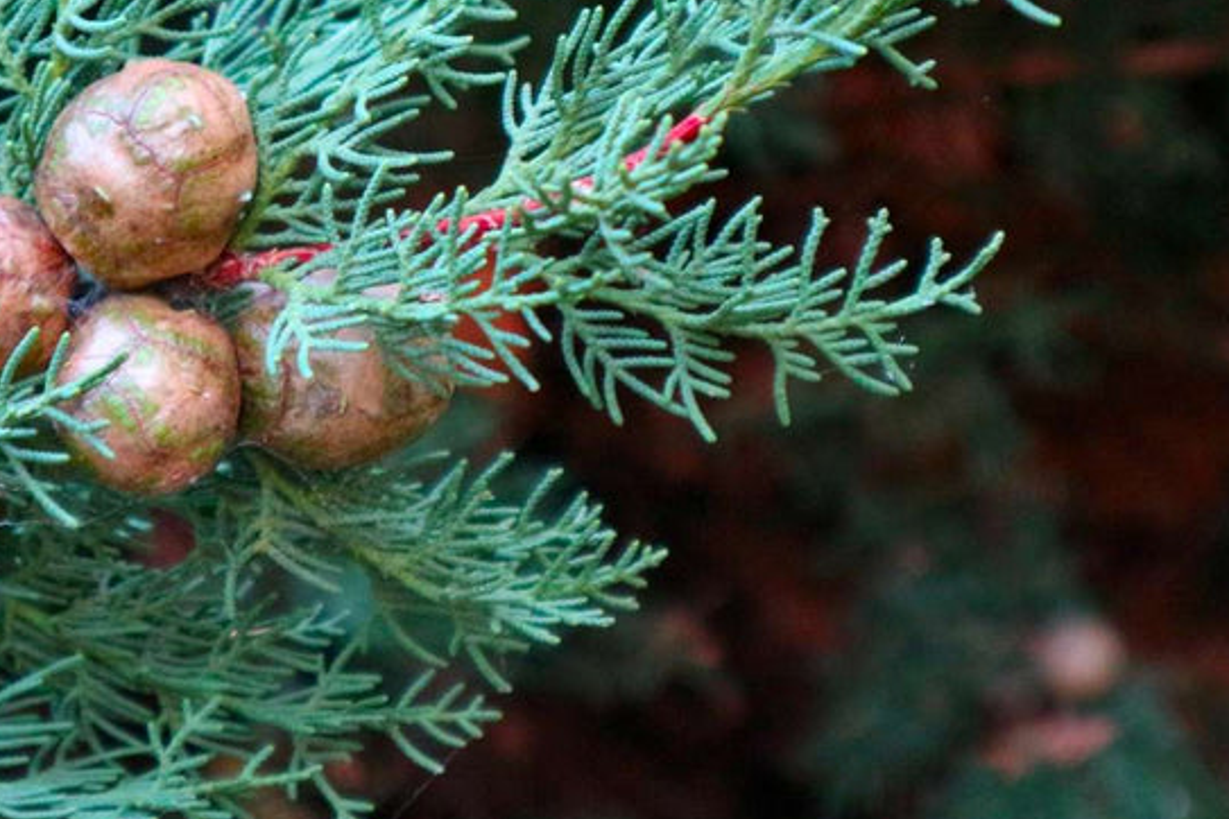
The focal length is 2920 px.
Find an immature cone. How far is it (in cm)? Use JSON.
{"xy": [148, 173], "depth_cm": 30.8}
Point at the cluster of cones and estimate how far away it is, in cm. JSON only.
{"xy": [136, 311], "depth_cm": 31.3}
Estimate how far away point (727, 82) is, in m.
0.302
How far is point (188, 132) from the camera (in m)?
0.309
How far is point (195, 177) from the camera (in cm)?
31.0
